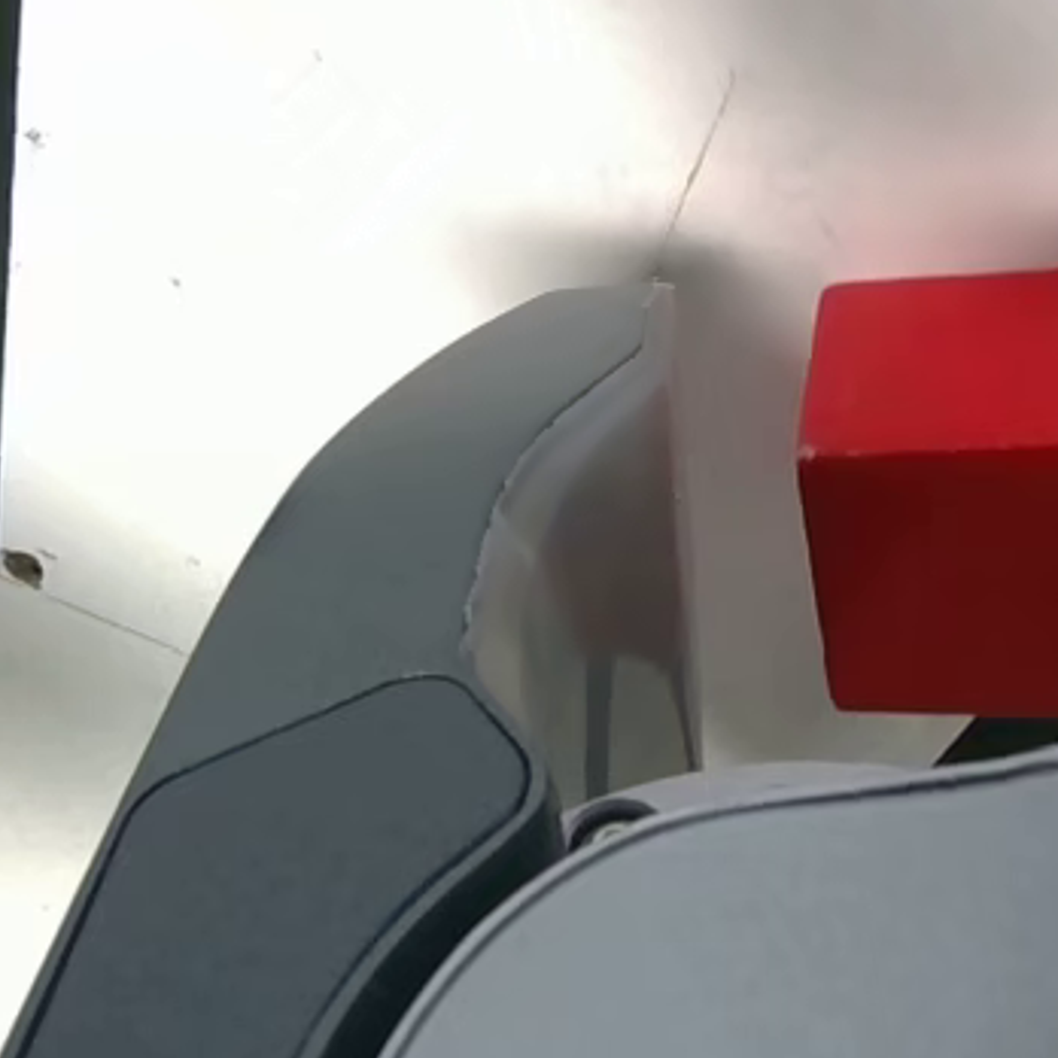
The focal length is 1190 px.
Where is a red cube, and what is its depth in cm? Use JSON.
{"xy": [992, 436], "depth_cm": 12.6}
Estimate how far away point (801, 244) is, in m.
0.158
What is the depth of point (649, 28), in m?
0.145
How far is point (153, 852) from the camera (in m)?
0.068
